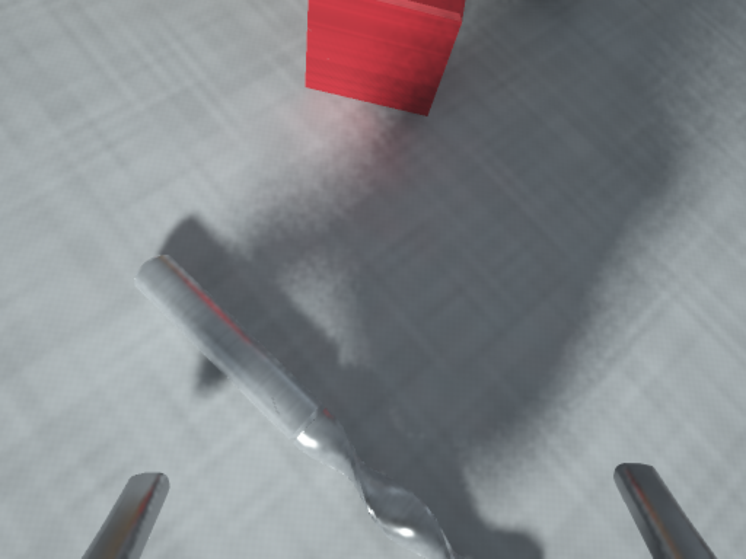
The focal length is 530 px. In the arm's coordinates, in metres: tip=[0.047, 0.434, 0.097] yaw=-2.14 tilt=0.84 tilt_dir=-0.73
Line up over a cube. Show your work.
Cube: at (381, 50)
Going straight down, the gripper lands at: (377, 478)
Offset right in the picture: about 0.001 m
Offset up in the picture: about 0.101 m
Picture right, in the arm's axes = (cos(yaw), sin(yaw)) = (cos(-2.14), sin(-2.14)) = (-0.539, -0.842)
Picture up, in the arm's axes = (-sin(yaw), cos(yaw)) = (0.842, -0.539)
Move = offset right * picture right + offset up * picture up = 0.001 * (-0.539, -0.842) + 0.101 * (0.842, -0.539) = (0.085, -0.055) m
Goal = tip + move = (0.047, 0.434) + (0.085, -0.055) = (0.132, 0.379) m
Length of the move = sqrt(0.085^2 + (-0.055)^2) = 0.101 m
Already lined up (within 0.02 m)? 0.101 >= 0.02, so no
